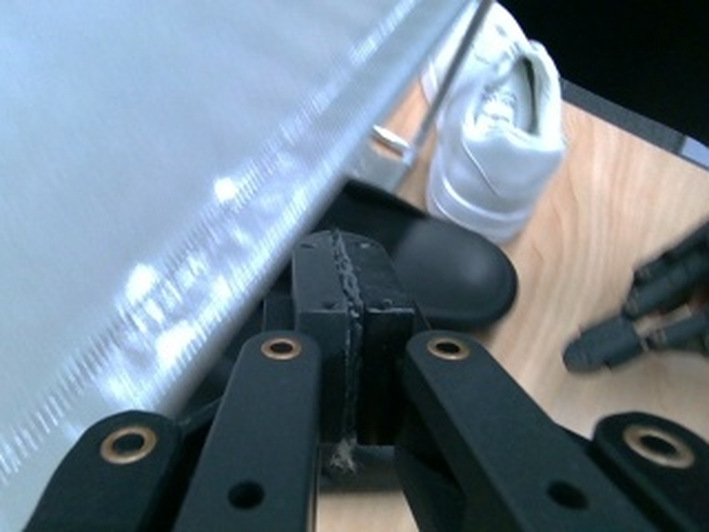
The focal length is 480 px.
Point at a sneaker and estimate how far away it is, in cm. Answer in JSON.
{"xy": [501, 147], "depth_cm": 32.2}
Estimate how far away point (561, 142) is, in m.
0.32
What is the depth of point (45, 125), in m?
0.16
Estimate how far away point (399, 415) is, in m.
0.08
